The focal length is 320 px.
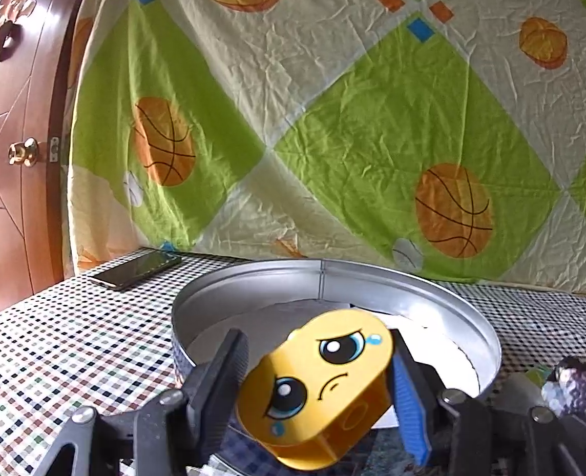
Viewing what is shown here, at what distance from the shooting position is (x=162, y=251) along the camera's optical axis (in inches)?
21.76

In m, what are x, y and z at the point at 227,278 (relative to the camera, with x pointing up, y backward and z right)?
(-0.043, -0.325, -0.070)

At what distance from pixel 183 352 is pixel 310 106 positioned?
16.41 inches

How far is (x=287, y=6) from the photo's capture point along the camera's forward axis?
0.428 meters

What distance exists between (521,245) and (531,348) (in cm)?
24.9

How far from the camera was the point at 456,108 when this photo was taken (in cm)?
42.9

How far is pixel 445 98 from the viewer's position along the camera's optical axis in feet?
1.406

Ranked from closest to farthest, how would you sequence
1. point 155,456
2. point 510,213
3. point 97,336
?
point 155,456 → point 97,336 → point 510,213

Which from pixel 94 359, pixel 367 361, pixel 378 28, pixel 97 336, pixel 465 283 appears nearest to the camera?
pixel 367 361

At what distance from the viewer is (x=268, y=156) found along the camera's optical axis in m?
0.509

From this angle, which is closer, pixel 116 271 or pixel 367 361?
pixel 367 361

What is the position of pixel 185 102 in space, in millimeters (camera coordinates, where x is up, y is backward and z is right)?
(238, -490, -189)

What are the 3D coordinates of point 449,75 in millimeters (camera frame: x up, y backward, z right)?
(273, -419, 251)

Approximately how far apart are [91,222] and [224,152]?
0.319 metres

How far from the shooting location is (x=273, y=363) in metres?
0.106

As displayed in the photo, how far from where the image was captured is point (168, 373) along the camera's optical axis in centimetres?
23.4

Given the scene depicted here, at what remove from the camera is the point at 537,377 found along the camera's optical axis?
19.5 centimetres

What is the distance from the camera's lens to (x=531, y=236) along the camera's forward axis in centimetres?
45.5

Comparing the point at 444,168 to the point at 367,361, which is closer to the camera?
the point at 367,361

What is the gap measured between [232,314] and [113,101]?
486mm

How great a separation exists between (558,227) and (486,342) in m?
0.433

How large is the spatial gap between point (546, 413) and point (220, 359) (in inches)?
3.96

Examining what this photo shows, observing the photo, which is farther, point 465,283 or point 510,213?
point 465,283
